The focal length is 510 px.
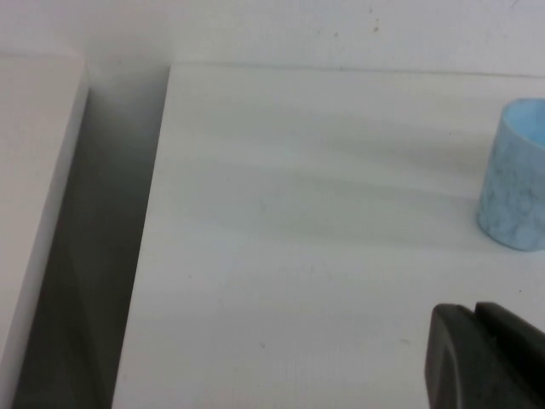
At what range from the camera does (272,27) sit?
0.571 m

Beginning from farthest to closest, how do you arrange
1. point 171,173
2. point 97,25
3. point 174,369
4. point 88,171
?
1. point 88,171
2. point 97,25
3. point 171,173
4. point 174,369

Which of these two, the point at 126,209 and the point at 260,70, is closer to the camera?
the point at 260,70

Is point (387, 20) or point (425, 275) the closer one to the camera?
point (425, 275)

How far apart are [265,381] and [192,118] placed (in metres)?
0.293

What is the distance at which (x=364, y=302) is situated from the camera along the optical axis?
1.078 feet

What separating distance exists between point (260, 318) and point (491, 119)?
0.355m

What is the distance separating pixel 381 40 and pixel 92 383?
659 mm

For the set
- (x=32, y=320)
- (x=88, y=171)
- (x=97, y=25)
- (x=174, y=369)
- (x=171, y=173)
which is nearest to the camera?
(x=174, y=369)

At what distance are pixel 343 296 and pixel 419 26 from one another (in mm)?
381

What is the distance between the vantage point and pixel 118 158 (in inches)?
25.96

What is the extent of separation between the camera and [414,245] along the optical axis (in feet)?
1.223

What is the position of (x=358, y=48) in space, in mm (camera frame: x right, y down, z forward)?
(103, -187, 594)

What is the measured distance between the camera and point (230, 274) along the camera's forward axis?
1.120ft

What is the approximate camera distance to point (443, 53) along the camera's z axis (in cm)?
60.3

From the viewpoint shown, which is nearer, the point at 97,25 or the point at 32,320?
the point at 32,320

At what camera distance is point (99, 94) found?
0.601m

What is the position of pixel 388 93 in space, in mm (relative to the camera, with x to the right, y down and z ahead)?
(131, -130, 566)

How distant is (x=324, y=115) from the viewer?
0.518m

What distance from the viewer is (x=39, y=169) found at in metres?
0.424

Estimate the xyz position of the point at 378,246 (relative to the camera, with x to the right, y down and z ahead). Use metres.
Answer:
(0.079, 0.025, 0.370)

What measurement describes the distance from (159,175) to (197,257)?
102mm

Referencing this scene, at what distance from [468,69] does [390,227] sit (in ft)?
1.077
